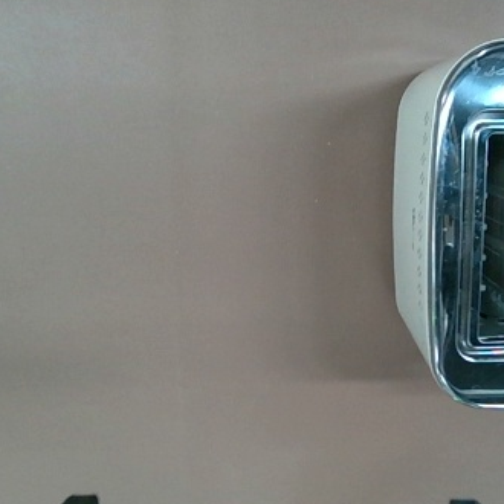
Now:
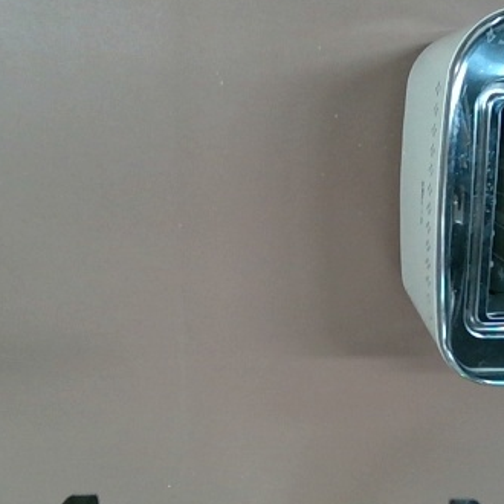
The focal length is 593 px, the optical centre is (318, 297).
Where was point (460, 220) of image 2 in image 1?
[450, 246]
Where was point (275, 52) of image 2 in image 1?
[269, 83]
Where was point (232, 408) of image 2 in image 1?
[230, 433]
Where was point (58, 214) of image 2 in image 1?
[57, 242]
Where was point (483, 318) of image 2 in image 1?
[475, 342]
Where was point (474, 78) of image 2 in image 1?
[460, 109]
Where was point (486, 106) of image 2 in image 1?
[473, 135]
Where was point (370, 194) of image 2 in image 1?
[363, 220]
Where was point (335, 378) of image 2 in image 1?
[331, 401]
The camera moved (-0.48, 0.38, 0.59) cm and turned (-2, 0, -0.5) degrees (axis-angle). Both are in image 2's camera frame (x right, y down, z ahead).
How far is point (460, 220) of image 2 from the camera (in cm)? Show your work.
Same point in image 1: (450, 246)
Lens distortion: small
With the camera's turn undone = (450, 246) rotated by (2, 0, 0.5) degrees = (451, 226)
Shift in x = 451 - 460 = -9 px, too small to triangulate
Depth by eye: about 38.1 cm
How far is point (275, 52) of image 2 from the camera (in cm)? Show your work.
Same point in image 1: (269, 83)
Lens distortion: small
With the camera's turn undone = (269, 83) rotated by (2, 0, 0.5) degrees = (270, 59)
Shift in y = 59 - 52 = 7 px, too small to triangulate
Depth by eye: about 51.2 cm
